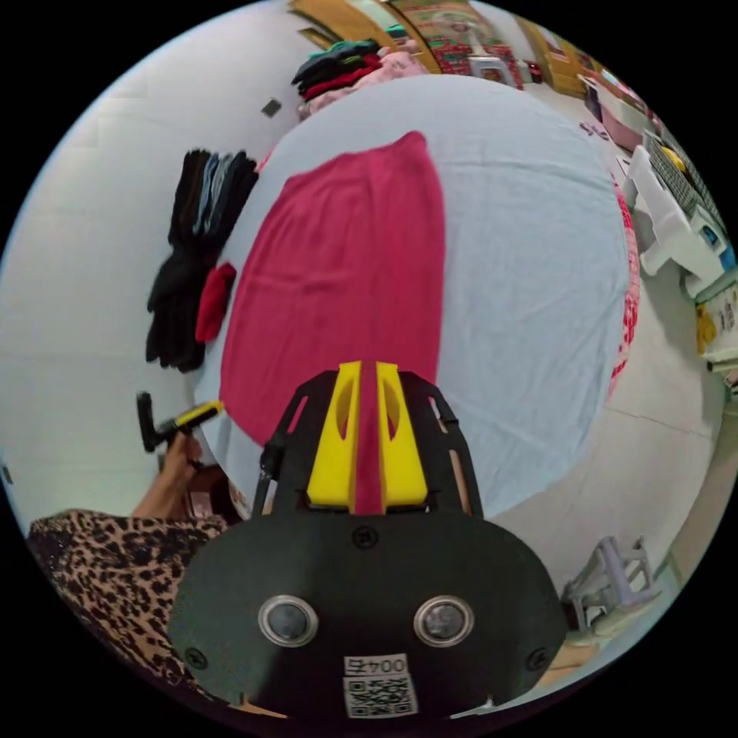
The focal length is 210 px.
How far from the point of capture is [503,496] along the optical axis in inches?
9.40

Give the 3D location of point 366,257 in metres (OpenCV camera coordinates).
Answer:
(0.001, -0.178, 0.297)

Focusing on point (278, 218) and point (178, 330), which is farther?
point (178, 330)

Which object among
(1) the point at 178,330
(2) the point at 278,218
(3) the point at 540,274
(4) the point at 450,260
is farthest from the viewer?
(1) the point at 178,330

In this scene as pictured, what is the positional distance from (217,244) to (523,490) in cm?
114.9

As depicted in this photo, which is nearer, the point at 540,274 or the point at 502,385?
the point at 540,274

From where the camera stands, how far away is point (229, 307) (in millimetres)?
536

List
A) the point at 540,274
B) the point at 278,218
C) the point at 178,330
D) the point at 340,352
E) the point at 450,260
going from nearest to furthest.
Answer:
the point at 540,274 → the point at 450,260 → the point at 340,352 → the point at 278,218 → the point at 178,330

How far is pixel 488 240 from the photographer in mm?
208

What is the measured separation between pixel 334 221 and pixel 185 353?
0.636 m

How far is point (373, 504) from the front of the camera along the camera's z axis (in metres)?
0.271

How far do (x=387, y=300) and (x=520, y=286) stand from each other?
0.549ft

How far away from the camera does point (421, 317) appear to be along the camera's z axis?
254mm

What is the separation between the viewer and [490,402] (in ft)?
0.835

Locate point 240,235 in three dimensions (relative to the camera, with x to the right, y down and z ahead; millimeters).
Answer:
(-421, -468, 554)

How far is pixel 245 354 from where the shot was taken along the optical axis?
46.3 cm

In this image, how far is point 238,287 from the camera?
48.8 centimetres

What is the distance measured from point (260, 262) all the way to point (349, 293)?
0.305 m

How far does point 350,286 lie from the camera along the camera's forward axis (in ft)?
1.021

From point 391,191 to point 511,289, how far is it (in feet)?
0.830

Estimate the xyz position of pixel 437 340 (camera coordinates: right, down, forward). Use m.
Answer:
(0.087, -0.041, 0.247)

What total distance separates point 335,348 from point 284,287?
7.60 inches

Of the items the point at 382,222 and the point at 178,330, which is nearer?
the point at 382,222
